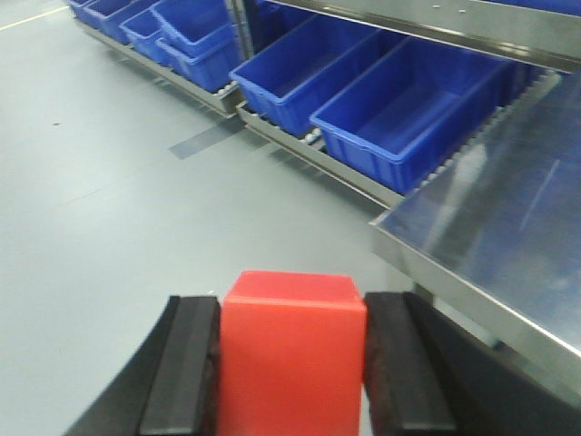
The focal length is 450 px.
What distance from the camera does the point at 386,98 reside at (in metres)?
1.450

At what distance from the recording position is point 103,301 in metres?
1.357

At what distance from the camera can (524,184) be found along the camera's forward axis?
485mm

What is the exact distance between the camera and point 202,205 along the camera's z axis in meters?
1.612

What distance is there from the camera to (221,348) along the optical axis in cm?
10.6

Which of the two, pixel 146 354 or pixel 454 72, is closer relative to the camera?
pixel 146 354

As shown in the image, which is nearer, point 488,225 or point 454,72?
point 488,225

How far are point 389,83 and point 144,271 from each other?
0.972 m

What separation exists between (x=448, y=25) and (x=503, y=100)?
0.561m

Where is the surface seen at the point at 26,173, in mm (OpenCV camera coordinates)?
(-1119, -130, 1937)

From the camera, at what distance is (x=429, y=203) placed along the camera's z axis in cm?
50.1

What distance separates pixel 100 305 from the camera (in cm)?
134.4

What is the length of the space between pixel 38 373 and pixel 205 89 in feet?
3.793

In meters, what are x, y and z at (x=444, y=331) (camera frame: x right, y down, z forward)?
(0.033, 0.028, 0.097)

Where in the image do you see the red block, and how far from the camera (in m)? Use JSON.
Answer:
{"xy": [292, 355], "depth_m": 0.107}

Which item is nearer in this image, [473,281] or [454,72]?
[473,281]

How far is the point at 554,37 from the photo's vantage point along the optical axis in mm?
666

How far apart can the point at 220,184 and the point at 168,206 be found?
0.667 feet
